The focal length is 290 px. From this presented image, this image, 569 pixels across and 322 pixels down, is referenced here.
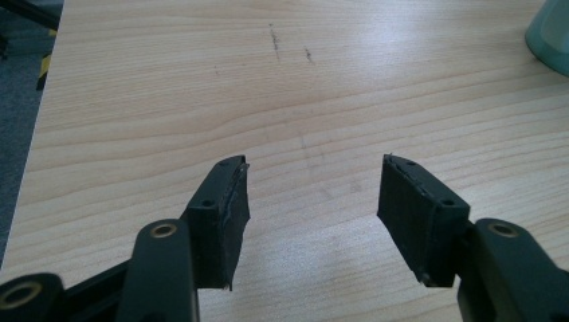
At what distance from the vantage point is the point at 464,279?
0.07 metres

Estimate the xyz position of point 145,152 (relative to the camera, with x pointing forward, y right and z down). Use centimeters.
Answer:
(16.1, -7.7, -0.5)

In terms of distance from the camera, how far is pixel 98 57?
7.71 inches

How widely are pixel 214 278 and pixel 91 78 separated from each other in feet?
0.57

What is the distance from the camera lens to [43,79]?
1.05 m

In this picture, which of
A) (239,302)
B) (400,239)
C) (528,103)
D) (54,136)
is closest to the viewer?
(400,239)

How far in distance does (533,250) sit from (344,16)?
210 mm

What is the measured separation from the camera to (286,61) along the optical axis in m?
0.20

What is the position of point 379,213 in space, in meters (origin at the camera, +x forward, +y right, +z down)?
(0.114, 0.037, 0.021)

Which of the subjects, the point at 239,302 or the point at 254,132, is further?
the point at 254,132

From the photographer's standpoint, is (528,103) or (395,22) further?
(395,22)

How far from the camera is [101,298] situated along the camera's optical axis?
0.205 ft

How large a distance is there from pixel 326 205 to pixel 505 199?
0.10 m

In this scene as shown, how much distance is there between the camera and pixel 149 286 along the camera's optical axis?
5.3 cm

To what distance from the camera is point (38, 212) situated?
0.468ft

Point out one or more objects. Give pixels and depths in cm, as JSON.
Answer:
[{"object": "teal mug", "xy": [550, 34], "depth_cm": 19.5}]

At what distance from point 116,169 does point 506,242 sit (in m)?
0.17

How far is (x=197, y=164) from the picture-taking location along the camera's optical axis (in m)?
0.16
